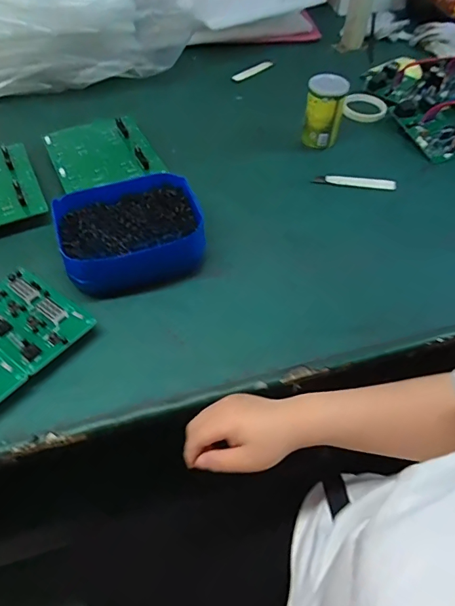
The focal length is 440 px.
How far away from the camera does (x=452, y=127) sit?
83.7cm

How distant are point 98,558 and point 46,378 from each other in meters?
0.54

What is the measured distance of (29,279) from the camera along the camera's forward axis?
59.5 cm

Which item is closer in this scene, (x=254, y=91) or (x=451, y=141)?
(x=451, y=141)

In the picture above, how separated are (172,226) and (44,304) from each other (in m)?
0.20

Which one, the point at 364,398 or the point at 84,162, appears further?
the point at 84,162

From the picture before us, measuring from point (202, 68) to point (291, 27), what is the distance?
1.046 feet

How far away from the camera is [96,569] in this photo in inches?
34.26

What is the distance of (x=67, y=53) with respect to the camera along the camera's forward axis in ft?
2.92

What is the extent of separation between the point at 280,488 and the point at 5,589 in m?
0.60

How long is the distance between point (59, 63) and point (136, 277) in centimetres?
59.3

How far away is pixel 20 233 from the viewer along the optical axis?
0.65 m

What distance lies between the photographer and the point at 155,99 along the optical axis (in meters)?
0.95

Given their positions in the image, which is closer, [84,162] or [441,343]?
[441,343]

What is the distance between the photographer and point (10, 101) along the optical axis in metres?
0.90

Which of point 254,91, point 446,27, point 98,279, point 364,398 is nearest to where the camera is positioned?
point 364,398

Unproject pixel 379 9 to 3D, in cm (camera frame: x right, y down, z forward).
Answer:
(43.9, -84.7, 126.4)

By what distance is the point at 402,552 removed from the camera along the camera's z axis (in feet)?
0.84

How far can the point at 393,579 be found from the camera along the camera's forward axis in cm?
24.9

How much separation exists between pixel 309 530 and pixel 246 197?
497 mm

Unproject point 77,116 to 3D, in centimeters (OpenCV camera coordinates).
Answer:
(-30.0, -37.5, 87.8)

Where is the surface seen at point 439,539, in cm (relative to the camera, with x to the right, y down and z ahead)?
(11.6, 13.0, 24.1)

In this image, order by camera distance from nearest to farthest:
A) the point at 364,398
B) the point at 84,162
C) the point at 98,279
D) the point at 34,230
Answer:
the point at 364,398
the point at 98,279
the point at 34,230
the point at 84,162
